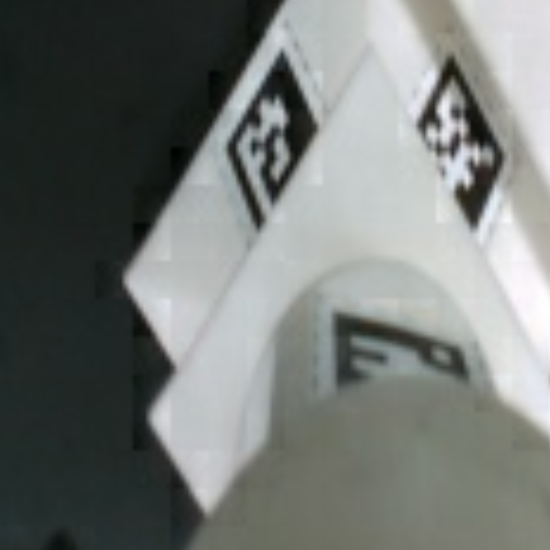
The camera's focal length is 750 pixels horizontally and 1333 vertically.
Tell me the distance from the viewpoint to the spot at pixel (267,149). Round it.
~7 inches
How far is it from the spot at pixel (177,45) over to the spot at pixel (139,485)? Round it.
~3 inches
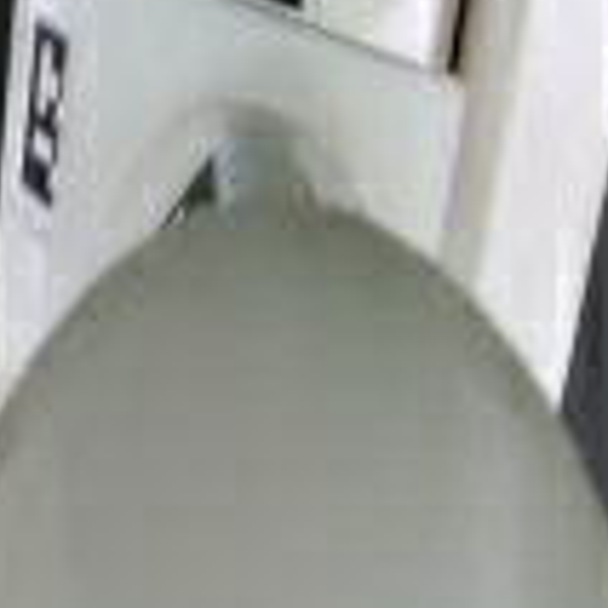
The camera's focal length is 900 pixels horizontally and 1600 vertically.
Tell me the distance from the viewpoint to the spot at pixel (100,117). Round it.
~5 inches
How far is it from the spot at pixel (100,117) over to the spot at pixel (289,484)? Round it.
~3 inches
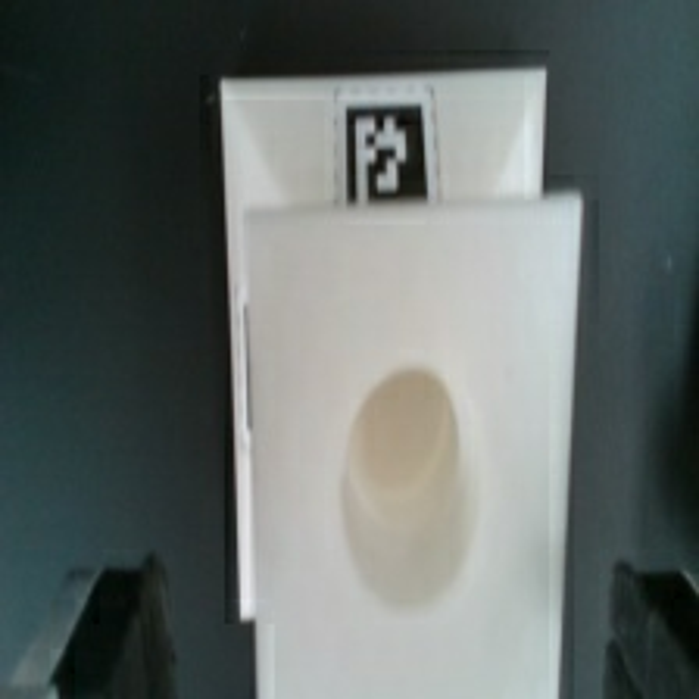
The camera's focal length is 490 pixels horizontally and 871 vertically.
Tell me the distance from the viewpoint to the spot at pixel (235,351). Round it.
~6 inches
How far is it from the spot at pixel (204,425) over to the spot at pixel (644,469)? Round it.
~5 inches
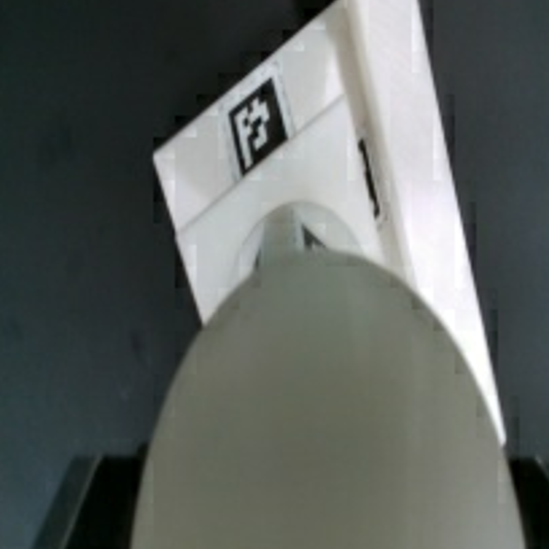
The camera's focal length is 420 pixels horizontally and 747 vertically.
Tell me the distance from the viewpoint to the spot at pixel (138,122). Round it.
~7 inches
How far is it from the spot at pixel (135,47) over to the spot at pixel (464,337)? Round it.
~6 inches
